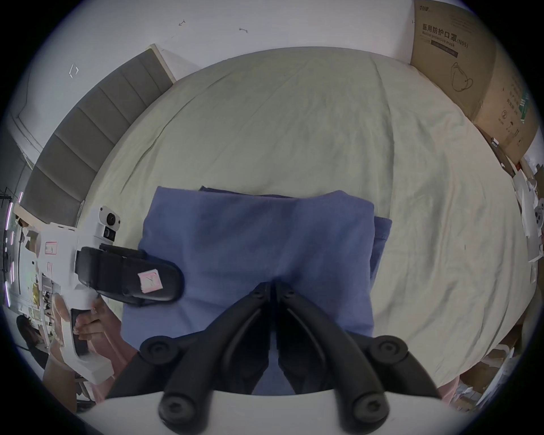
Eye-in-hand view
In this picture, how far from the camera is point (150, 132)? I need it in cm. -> 33.6
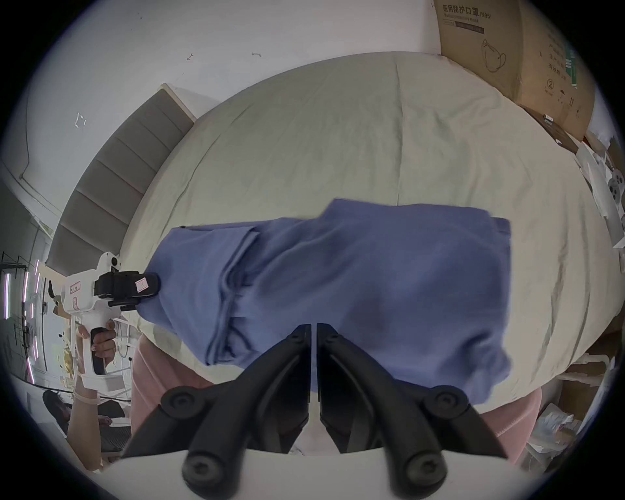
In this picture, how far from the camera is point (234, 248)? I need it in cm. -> 19.1
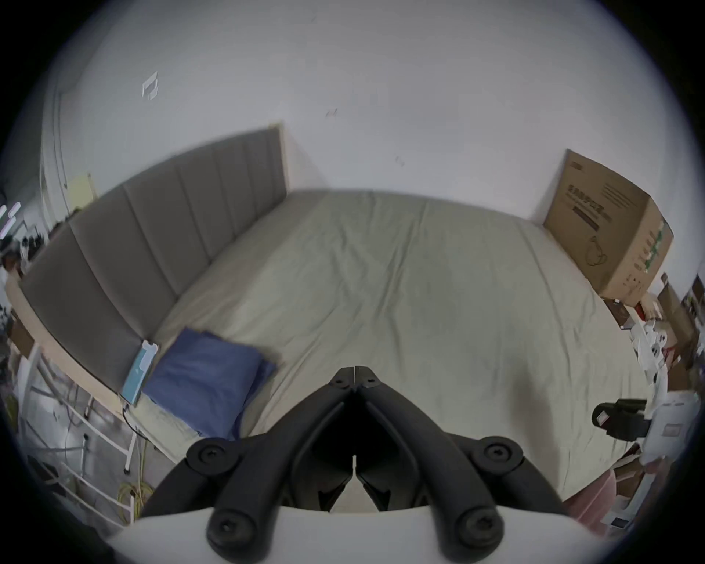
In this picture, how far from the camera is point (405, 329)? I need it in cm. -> 39.4
